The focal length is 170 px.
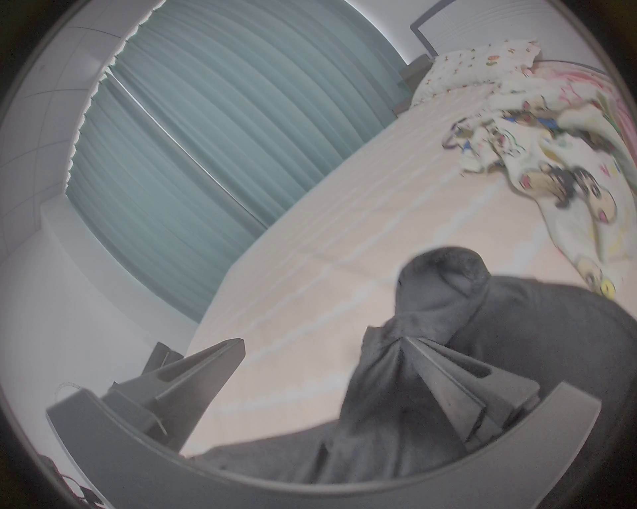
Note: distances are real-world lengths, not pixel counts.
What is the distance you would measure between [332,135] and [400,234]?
118.7cm

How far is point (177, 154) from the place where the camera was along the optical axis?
0.965 metres

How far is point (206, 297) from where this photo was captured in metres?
1.705

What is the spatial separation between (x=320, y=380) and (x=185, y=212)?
162.6cm

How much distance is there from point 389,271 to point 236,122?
136.4 centimetres

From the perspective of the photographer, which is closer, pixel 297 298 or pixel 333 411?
pixel 333 411

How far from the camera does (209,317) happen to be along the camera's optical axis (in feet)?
2.118

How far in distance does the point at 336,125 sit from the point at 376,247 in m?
1.209

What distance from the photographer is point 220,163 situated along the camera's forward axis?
1.064m

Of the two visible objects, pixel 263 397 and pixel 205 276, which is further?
pixel 205 276

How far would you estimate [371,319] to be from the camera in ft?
0.499

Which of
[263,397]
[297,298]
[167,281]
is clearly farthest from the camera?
[167,281]

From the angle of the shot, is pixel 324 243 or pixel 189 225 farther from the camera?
pixel 189 225

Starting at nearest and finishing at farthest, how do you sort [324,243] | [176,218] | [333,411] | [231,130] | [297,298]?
[333,411] < [297,298] < [324,243] < [231,130] < [176,218]

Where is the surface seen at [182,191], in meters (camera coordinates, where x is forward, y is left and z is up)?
(1.118, 1.093, 0.516)

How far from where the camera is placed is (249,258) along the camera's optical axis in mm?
823

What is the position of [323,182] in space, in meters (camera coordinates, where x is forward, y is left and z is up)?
(0.803, -0.029, 0.354)

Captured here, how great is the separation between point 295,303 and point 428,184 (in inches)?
10.75

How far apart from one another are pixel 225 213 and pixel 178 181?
484 mm

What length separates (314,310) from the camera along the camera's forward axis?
0.218 meters

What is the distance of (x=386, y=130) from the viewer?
27.59 inches

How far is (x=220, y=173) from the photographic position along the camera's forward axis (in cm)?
110.0

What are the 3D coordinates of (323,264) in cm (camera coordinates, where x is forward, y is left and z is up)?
(27.9, -1.0, -1.6)
